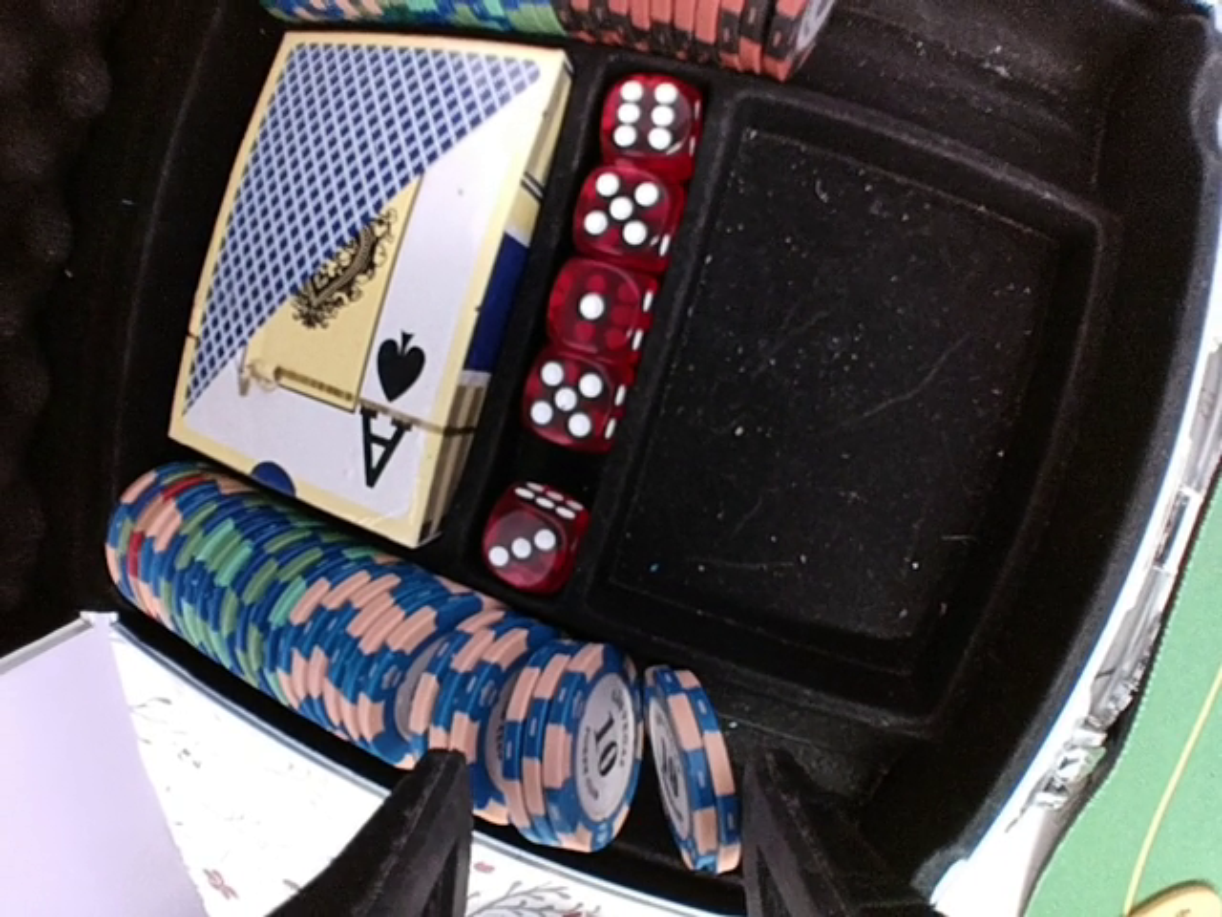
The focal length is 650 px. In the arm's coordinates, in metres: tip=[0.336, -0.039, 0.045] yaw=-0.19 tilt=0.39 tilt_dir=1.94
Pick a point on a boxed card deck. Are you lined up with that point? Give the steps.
Boxed card deck: pixel (363, 287)
Spot straight below the gripper: (621, 746)
Error right in the picture ≈ -0.046 m
Error up in the picture ≈ 0.078 m
Picture right, in the arm's axes = (cos(yaw), sin(yaw)) = (cos(-0.19), sin(-0.19)) = (0.982, -0.189)
Picture up, in the arm's axes = (-sin(yaw), cos(yaw)) = (0.189, 0.982)
Move = error right × picture right + error up × picture up = -0.046 × (0.982, -0.189) + 0.078 × (0.189, 0.982) = (-0.030, 0.085) m
New position = tip + move = (0.336, -0.039) + (-0.030, 0.085) = (0.306, 0.046) m
Distance to move = √((-0.030)² + 0.085²) = 0.090 m
Lined up (within 0.02 m)? 0.090 ≥ 0.02, so no
